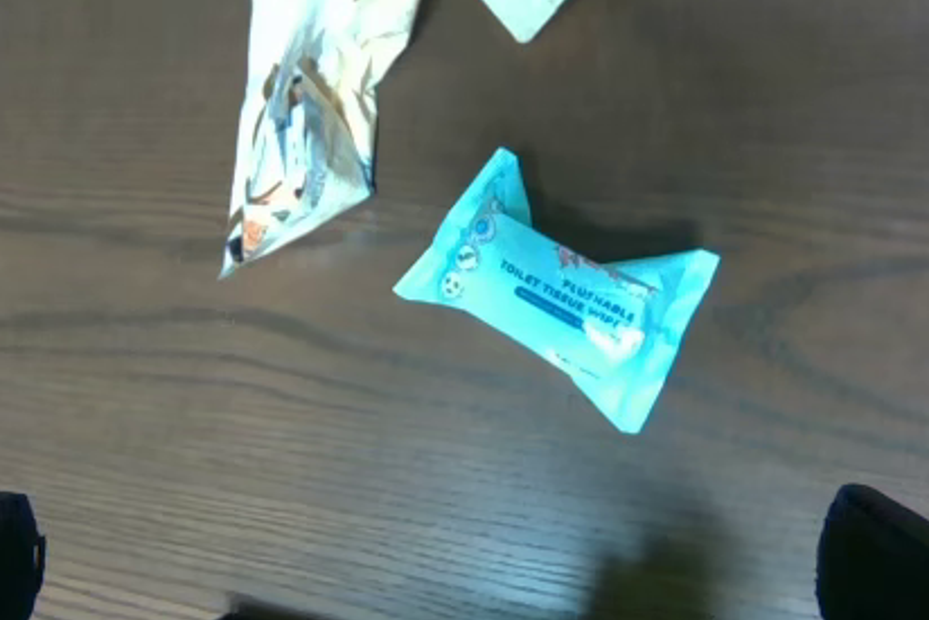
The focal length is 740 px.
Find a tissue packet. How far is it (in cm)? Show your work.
Position in the image: (596, 314)
Endpoints: (452, 211), (677, 348)
Size in pixels = √((677 − 452)² + (348 − 211)²) = 263 px
Real size ≈ 11.7 cm
Depth = focal length × real size / size in pixels = 740 × 11.7 / 263 = 32.9 cm
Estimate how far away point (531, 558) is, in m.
0.342
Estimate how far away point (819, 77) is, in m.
0.340
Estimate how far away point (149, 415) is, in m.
0.417
